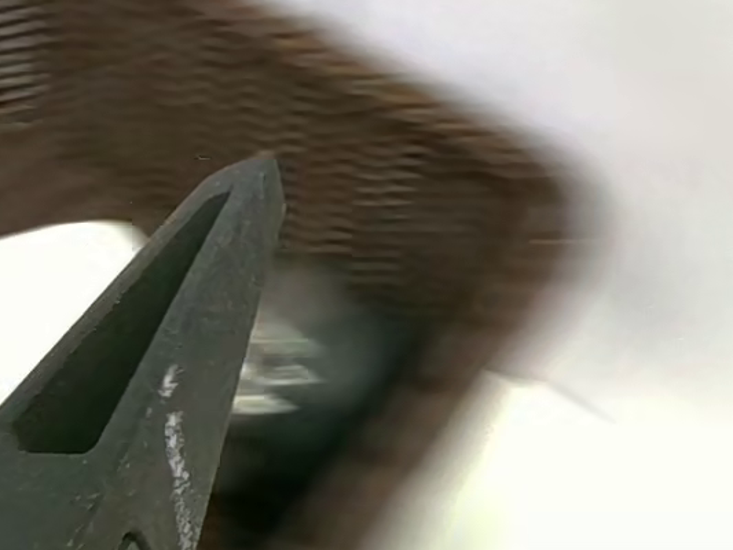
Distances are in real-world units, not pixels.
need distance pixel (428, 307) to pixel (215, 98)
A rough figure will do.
The distance is about 4 inches.
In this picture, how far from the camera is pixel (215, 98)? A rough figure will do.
Its depth is about 14 inches.
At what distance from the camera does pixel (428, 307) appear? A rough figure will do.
Roughly 13 inches from the viewpoint.
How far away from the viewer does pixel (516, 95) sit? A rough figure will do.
Pixel (516, 95) sits about 11 inches away.
